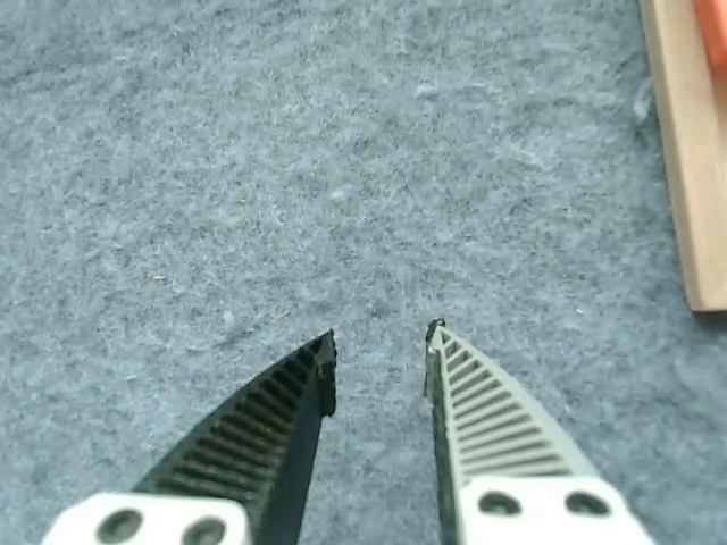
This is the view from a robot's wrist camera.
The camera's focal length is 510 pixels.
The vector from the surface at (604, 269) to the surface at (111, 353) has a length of 14.8 cm.
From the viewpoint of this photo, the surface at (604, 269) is 13.4 cm away.
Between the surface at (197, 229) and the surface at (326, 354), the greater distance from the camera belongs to the surface at (197, 229).
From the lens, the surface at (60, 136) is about 17.2 cm away.
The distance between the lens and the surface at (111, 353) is 16.3 cm.
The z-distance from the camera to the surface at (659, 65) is 12.7 cm.
